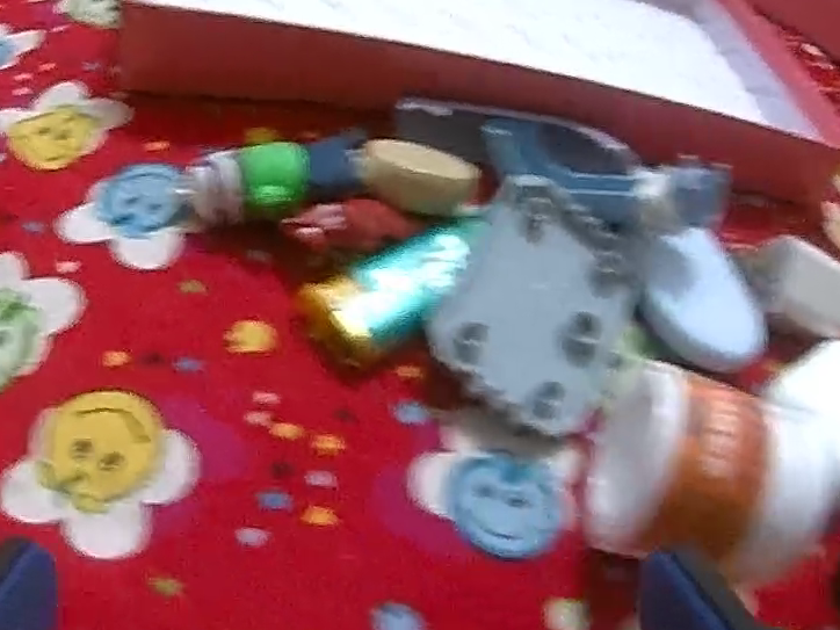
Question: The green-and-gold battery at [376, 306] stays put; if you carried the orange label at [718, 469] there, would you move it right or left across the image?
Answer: left

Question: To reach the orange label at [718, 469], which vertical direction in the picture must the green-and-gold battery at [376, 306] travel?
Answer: down

